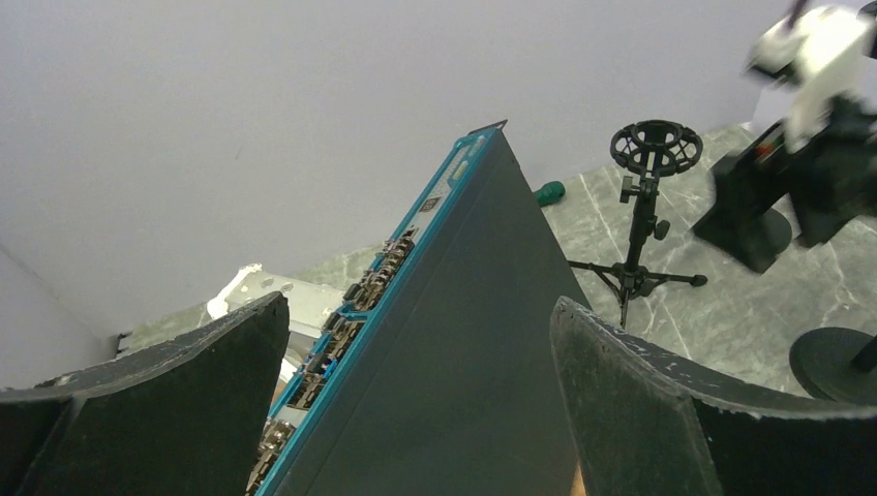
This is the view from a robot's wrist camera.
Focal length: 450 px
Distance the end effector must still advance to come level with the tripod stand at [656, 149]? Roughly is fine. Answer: I'd say 31 centimetres.
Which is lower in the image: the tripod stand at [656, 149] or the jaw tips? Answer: The jaw tips are lower in the image.
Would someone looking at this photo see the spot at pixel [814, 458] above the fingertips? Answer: No.
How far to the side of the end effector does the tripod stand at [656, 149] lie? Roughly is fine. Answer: Just about 24 centimetres to the right.
